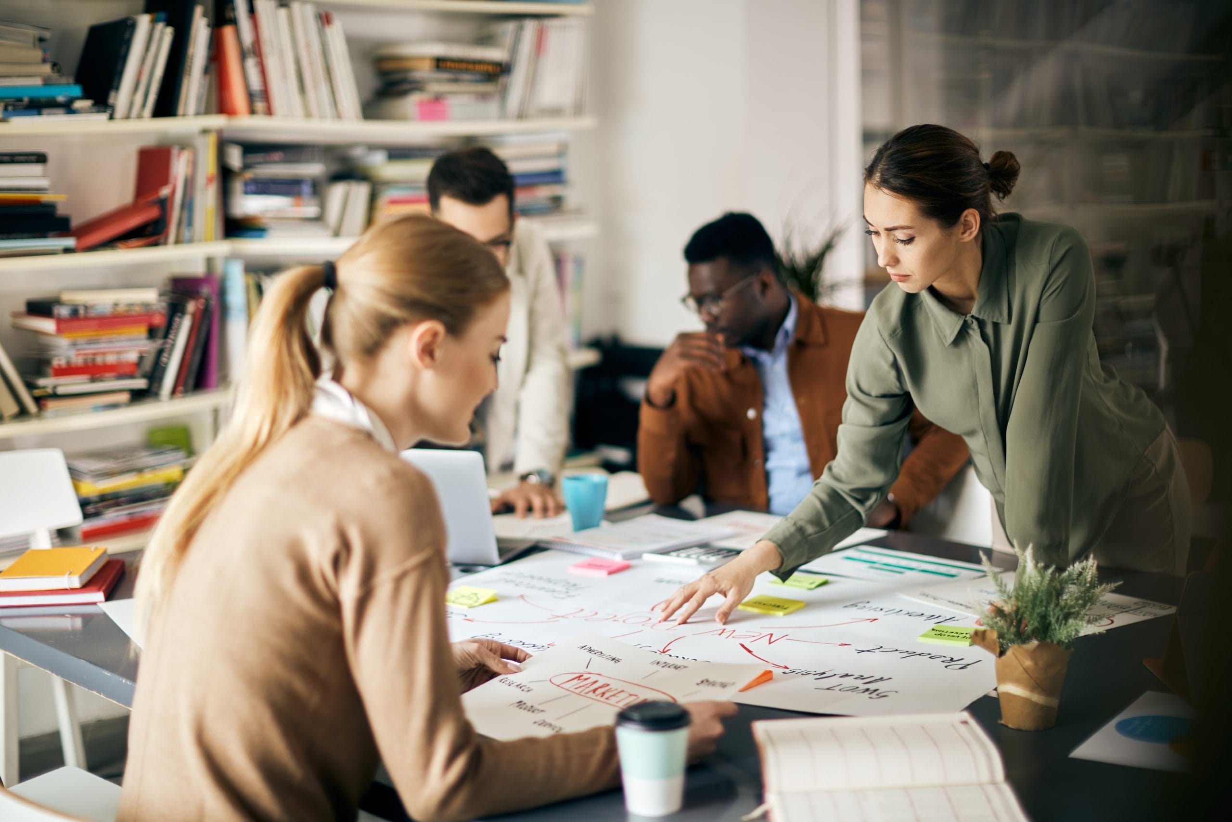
- Let me know the depth of the laptop at 465,507. Give it in meters.
- 2.62 m.
- Let me know the depth of the black plastic lid at 654,716. Give it in meters.
- 1.84 m.
- Let me know the depth of the calculator at 695,554. Give it in meters.
- 2.62 m.
